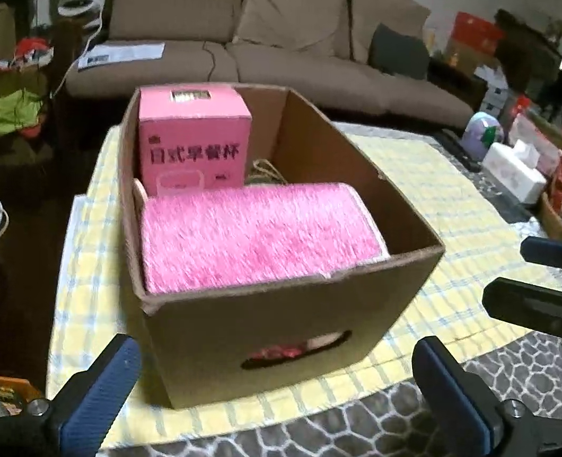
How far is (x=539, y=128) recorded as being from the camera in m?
0.642

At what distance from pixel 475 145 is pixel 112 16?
62.08 inches

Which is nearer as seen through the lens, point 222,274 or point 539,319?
point 539,319

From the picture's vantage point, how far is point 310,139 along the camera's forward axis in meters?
0.347

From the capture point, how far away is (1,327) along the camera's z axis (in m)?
0.563

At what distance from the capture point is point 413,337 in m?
0.313

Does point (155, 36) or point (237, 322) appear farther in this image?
point (155, 36)

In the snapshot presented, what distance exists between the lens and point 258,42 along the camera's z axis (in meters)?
1.342

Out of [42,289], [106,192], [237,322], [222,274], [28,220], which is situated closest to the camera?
[237,322]

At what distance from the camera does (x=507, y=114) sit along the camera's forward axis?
0.819 metres

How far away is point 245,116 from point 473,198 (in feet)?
1.795

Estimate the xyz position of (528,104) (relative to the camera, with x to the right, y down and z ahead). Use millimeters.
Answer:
(763, -393, 740)

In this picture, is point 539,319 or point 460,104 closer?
point 539,319

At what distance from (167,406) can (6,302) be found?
74.2 cm

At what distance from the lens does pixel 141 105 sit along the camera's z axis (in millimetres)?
259

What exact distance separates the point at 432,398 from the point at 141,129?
26.8cm

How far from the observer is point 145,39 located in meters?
1.239

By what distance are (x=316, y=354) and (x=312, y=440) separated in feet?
0.259

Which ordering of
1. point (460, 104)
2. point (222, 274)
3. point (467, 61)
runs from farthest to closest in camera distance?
point (467, 61) > point (460, 104) > point (222, 274)

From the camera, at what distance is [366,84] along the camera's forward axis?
3.953ft

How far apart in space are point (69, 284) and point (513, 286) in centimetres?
35.7

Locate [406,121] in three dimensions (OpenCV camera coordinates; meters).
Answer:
(0.560, -0.482, 1.335)

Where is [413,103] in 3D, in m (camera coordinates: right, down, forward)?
(0.582, -0.555, 1.286)
